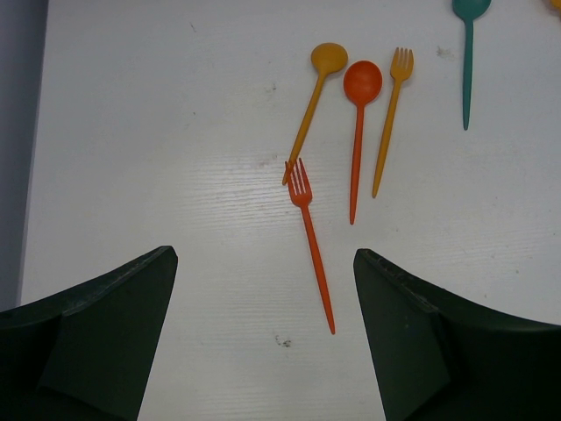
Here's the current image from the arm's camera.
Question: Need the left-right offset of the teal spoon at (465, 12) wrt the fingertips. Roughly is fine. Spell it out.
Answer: two hundred thirteen millimetres right

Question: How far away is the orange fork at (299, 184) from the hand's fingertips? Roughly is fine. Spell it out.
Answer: two hundred fifteen millimetres

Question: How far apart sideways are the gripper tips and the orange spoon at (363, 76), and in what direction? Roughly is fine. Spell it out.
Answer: ninety-six millimetres right

